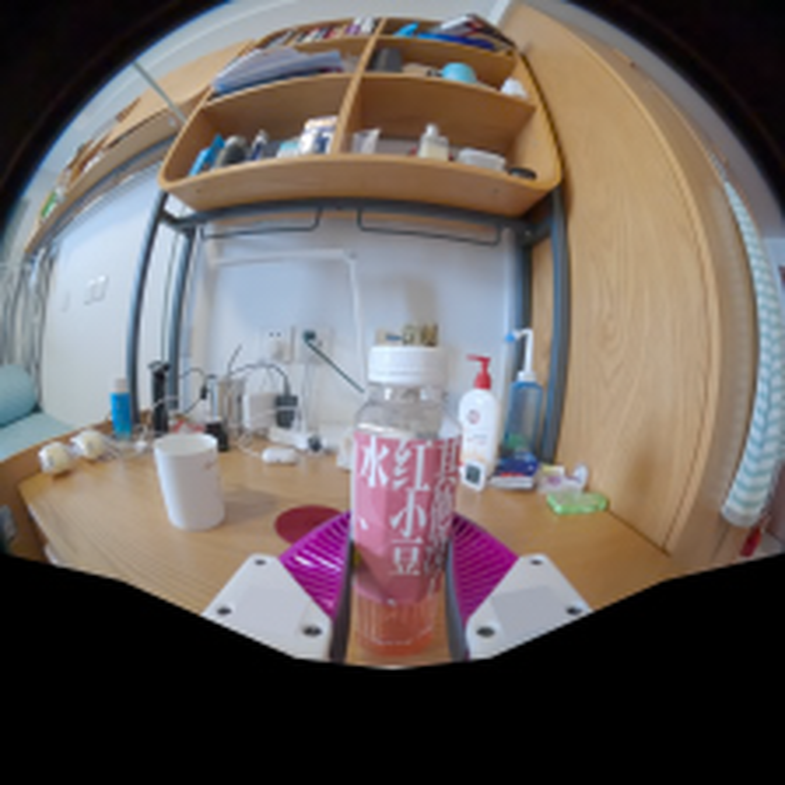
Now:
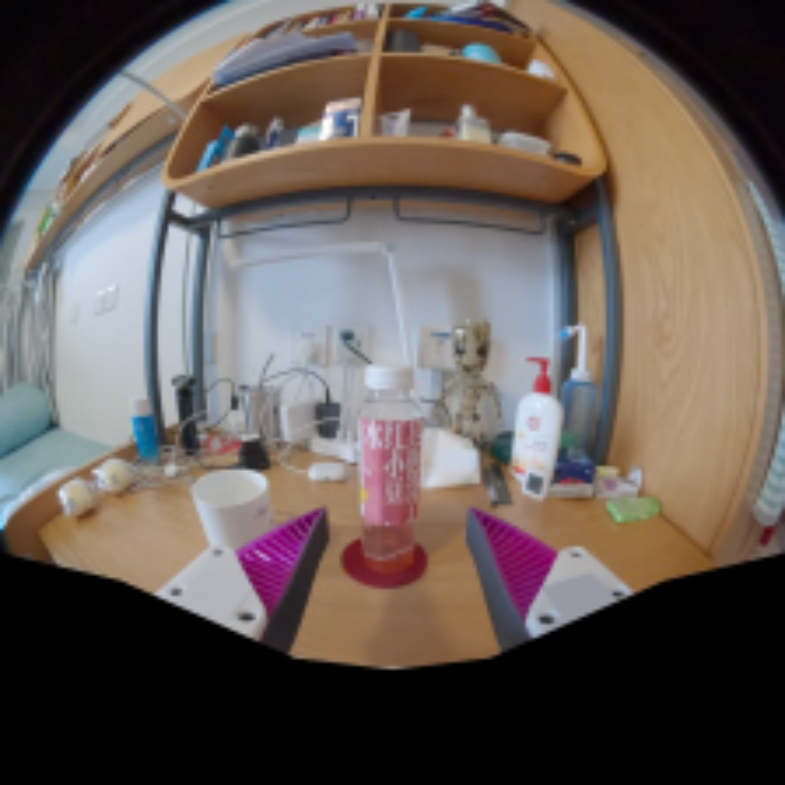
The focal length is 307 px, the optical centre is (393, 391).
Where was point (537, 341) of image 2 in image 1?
[487, 345]
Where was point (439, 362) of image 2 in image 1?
hidden
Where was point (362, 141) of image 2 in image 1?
[332, 158]
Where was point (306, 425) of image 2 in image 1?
[265, 412]
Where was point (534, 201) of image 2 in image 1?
[491, 214]
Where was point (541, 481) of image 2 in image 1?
[479, 472]
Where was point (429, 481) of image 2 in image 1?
hidden
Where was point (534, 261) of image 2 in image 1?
[488, 270]
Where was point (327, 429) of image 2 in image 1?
[284, 419]
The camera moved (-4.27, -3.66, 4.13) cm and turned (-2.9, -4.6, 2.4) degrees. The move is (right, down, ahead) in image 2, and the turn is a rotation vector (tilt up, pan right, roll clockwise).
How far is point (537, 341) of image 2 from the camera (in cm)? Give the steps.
In image 1: (487, 345)
Lens distortion: too large to triangulate
Depth ≈ 62.7 cm
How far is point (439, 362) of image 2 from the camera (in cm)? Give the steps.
In image 1: hidden, so can't triangulate
Depth ≈ 59.6 cm
